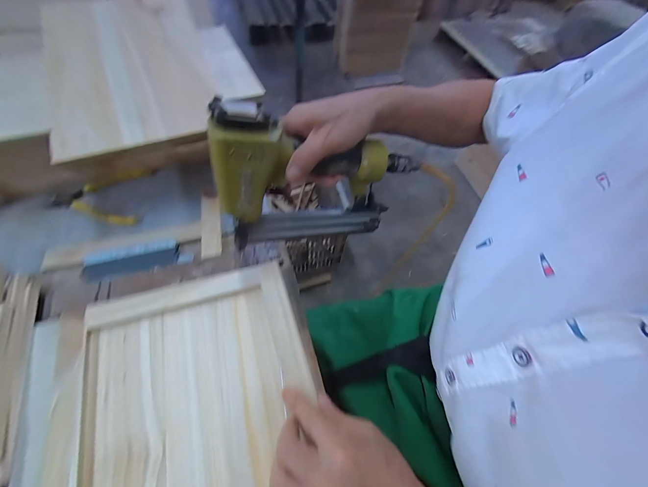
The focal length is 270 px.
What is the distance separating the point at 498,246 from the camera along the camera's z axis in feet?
0.76

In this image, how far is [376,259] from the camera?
47.55 inches

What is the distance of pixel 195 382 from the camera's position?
1.035ft

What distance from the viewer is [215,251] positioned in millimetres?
386

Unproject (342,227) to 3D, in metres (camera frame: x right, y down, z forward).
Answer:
(0.026, -0.022, 0.384)

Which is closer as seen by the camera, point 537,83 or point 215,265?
point 537,83

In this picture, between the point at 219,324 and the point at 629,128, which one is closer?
the point at 629,128

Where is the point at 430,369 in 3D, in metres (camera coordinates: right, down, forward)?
(0.141, 0.167, 0.362)

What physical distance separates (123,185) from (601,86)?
0.57m

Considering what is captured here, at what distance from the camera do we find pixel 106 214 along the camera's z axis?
41.3 centimetres

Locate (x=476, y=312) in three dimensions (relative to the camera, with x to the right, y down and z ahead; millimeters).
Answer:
(129, 58, 231)

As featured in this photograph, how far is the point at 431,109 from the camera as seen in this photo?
0.32m

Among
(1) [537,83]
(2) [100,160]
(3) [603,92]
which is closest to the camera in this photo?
(3) [603,92]

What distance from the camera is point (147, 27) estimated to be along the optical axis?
1.521 feet

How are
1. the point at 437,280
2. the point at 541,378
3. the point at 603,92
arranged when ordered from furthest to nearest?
1. the point at 437,280
2. the point at 603,92
3. the point at 541,378

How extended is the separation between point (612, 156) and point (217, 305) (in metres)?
0.39

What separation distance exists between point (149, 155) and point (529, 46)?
1.27m

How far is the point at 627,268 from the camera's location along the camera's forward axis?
14.9 centimetres

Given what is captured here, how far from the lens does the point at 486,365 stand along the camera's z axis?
212 millimetres

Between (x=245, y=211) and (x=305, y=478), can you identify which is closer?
(x=305, y=478)

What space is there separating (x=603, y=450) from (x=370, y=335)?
297 millimetres

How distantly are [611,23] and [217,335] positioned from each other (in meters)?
1.52

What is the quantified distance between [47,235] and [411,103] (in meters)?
0.51
